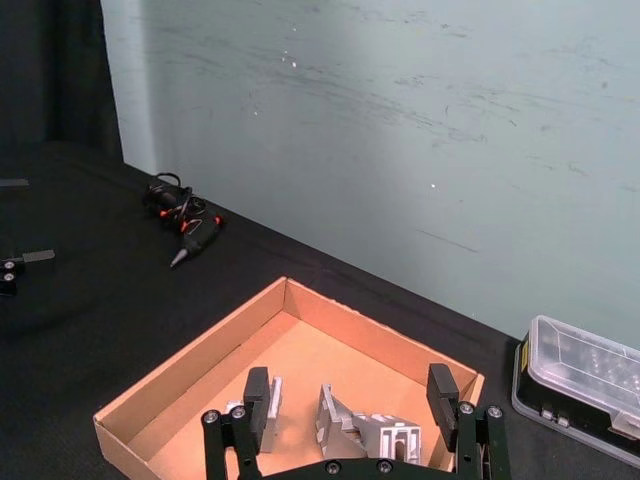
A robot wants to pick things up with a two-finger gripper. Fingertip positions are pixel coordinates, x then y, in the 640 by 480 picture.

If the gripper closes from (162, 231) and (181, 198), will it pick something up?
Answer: Yes

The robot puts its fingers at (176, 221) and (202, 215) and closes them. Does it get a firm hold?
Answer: No

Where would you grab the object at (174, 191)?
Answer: [[153, 224], [223, 213]]

